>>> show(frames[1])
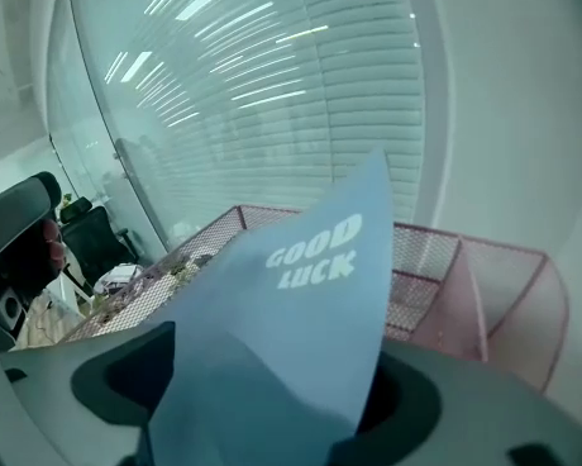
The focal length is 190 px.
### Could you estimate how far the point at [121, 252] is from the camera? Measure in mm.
1341 mm

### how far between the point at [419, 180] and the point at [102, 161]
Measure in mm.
1431 mm

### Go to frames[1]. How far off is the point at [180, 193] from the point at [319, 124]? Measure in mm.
544 mm

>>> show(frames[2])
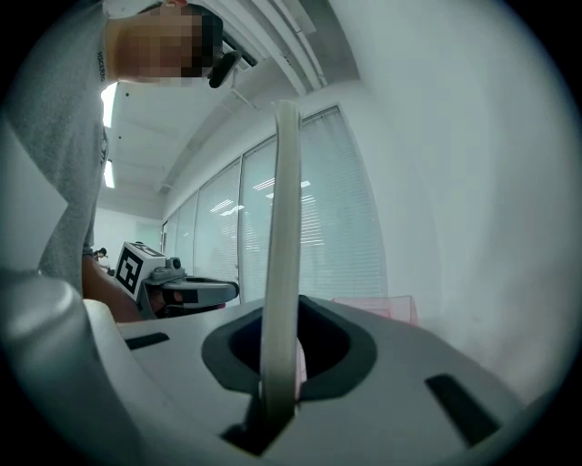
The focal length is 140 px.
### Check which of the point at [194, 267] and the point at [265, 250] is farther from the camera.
the point at [194, 267]

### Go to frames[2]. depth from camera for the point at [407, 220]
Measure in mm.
560 mm

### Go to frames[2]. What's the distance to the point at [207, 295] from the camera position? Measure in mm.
162 mm

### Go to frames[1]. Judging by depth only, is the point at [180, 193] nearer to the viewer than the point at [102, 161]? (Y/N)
Y

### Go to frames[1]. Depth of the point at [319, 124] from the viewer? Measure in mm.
324 mm

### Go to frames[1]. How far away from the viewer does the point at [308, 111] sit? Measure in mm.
317 mm

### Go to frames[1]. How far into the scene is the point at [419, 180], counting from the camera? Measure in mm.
298 mm

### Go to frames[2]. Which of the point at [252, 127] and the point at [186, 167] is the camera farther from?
the point at [186, 167]

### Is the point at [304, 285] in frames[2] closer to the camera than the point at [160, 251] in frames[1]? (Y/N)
Y

